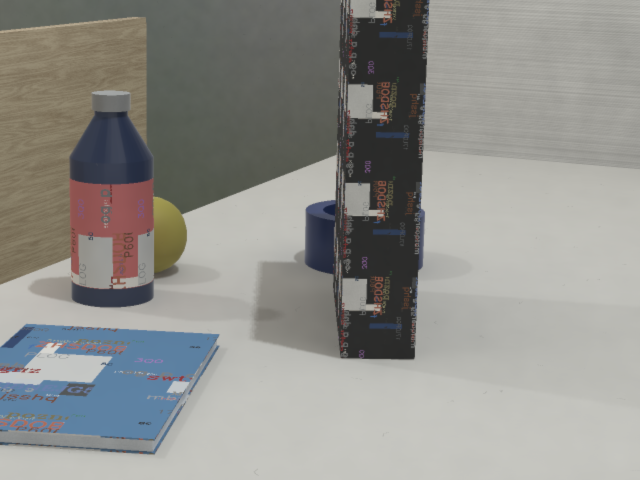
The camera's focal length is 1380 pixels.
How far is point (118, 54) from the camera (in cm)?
195.6
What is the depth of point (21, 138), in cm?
175.5
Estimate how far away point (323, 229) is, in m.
1.198
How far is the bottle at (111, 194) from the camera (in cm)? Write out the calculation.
True size ~ 16.8 cm
Edge pixels: (111, 91), (111, 307)
Size in the image = 307 - 91 = 216 px
Distance from the camera = focal length * true size / size in the image = 1380 * 16.8 / 216 = 107.3 cm
